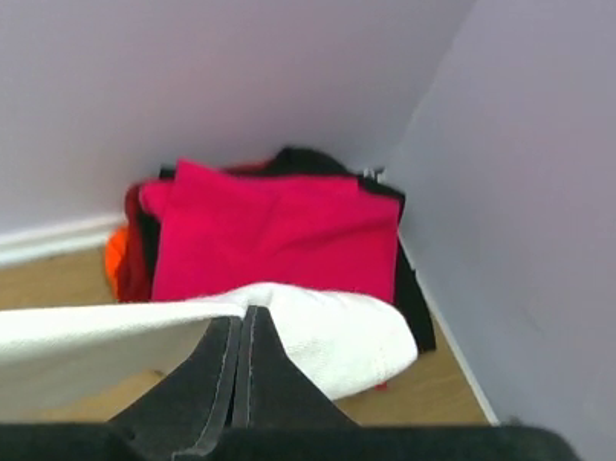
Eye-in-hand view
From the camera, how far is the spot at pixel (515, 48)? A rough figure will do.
56 centimeters
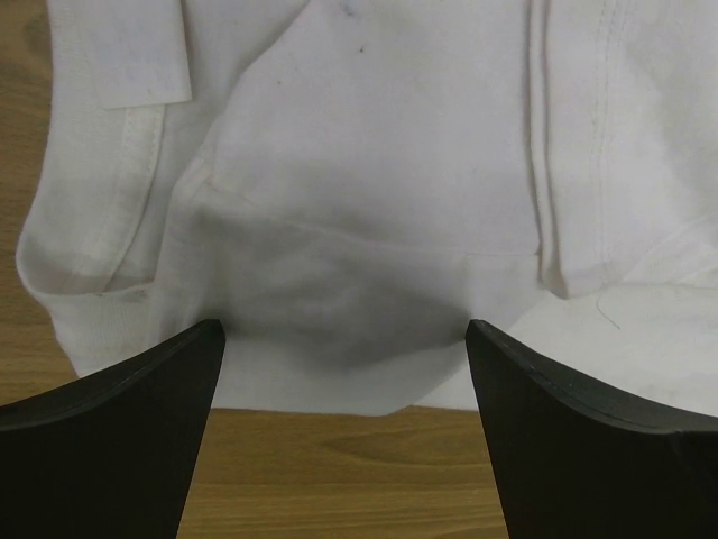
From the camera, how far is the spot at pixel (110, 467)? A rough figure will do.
8 centimeters
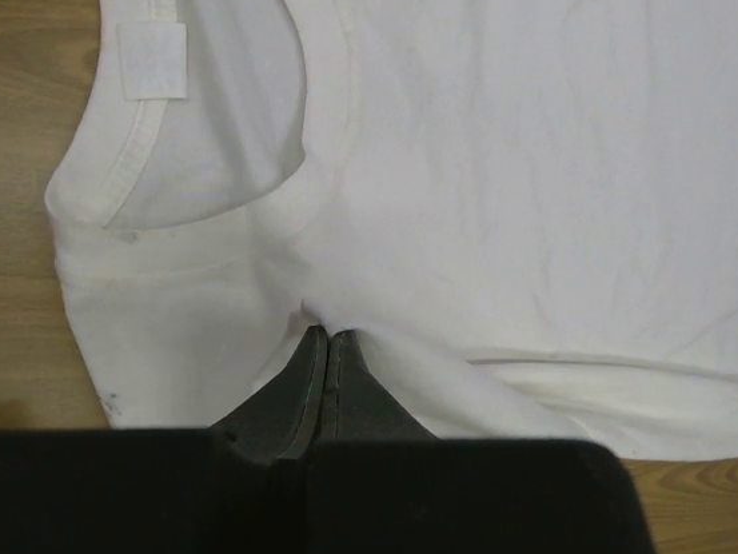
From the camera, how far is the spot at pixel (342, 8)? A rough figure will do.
24 centimeters
